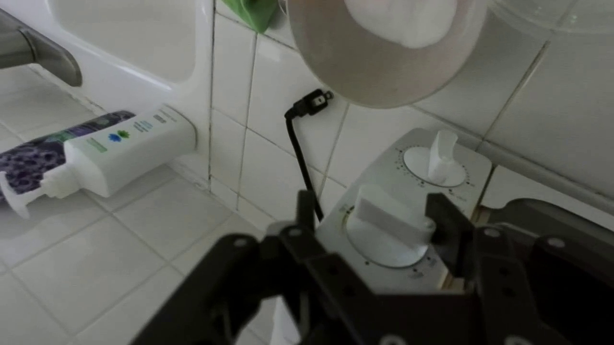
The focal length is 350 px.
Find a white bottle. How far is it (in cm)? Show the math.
Position in the image: (112, 155)
Opposite edges: (88, 135), (110, 195)
Size in pixels = sqrt((110 - 88)^2 + (195 - 135)^2) = 64 px
True size ≈ 7.4 cm
Depth = focal length * true size / size in pixels = 350 * 7.4 / 64 = 40.5 cm
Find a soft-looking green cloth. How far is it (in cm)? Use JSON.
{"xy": [261, 15], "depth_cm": 30.1}
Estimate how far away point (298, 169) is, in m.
0.392
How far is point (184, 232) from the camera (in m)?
0.454
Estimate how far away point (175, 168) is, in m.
0.535
